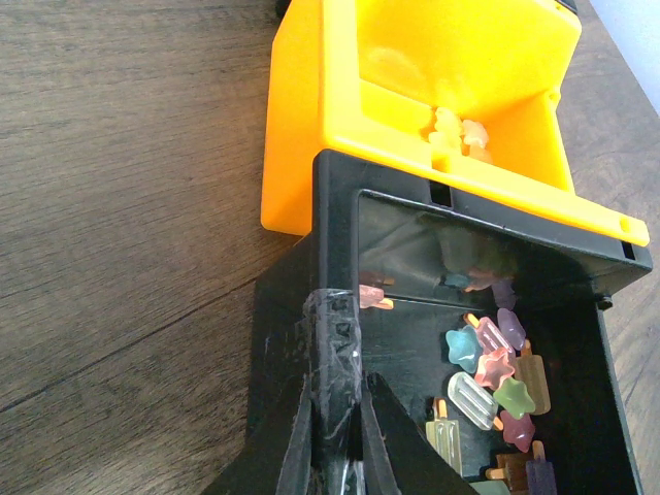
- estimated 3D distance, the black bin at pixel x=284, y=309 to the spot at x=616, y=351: 27.3 centimeters.
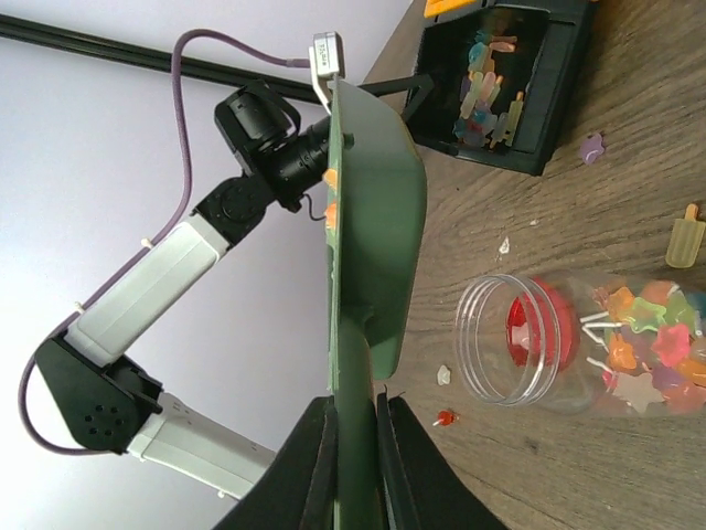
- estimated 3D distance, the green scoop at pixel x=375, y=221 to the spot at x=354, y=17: 77.6 centimeters.
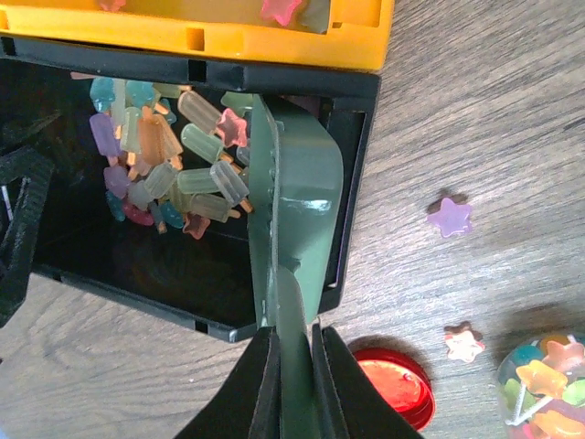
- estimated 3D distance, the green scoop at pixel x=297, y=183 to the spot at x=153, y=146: 14.0 centimeters.
